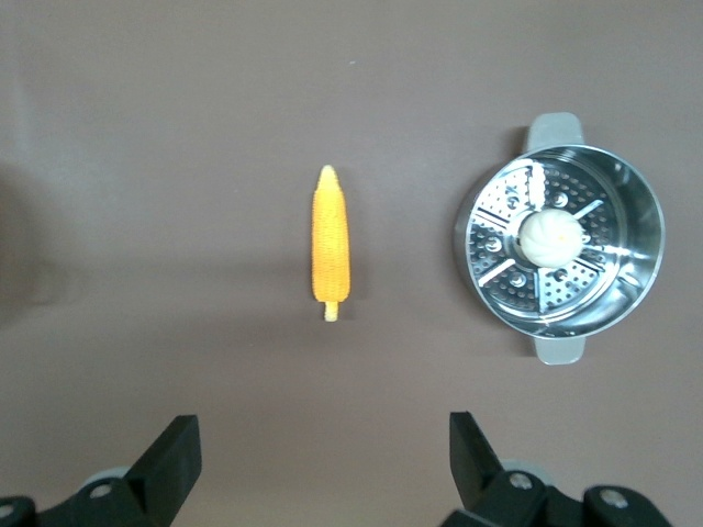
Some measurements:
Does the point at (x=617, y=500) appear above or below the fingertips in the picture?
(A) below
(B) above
A
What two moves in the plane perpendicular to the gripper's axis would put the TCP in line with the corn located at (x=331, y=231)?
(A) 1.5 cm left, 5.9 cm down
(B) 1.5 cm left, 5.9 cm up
B
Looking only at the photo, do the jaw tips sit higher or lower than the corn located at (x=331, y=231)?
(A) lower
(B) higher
A
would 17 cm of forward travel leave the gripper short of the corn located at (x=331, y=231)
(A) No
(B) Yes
B
